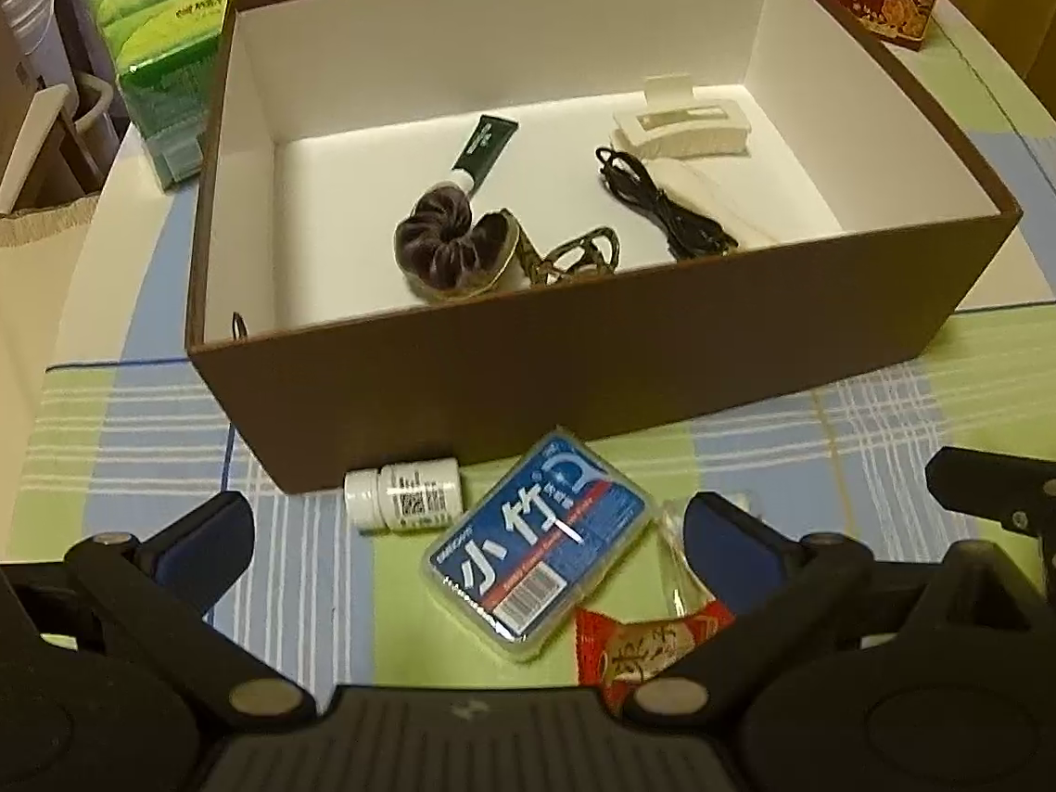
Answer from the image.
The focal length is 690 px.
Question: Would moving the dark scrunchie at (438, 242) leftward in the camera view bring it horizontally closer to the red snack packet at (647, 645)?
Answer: no

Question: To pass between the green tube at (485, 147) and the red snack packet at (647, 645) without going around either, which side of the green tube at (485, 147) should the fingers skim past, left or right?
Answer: right

